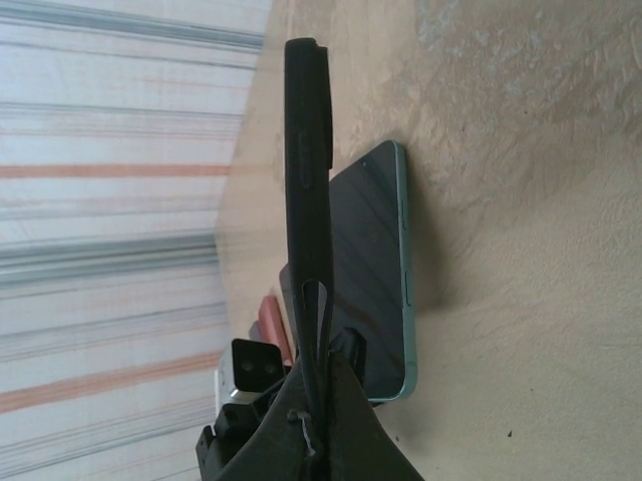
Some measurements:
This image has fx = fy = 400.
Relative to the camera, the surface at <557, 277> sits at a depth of 15 centimeters.
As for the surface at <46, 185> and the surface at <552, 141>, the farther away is the surface at <46, 185>.
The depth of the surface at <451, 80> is 20 centimeters.
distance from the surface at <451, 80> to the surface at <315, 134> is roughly 14 centimeters
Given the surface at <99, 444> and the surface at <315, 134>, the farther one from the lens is the surface at <99, 444>.
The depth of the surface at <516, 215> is 17 centimeters.
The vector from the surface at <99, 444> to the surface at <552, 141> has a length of 85 centimeters.
